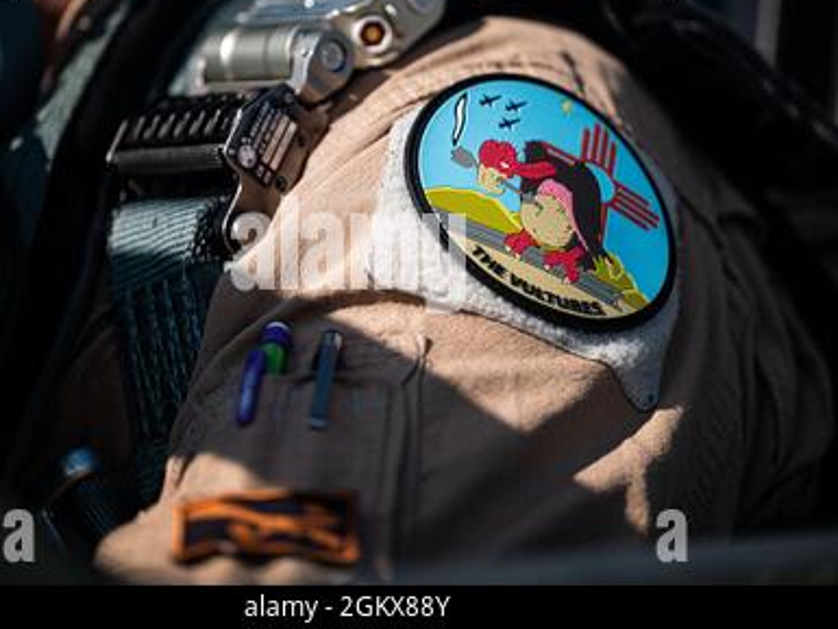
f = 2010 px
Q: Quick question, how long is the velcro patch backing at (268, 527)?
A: 6.2cm
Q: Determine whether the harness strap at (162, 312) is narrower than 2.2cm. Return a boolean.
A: False
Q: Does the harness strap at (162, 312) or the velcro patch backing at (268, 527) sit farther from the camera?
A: The harness strap
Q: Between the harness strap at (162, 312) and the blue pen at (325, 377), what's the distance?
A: 10.2cm
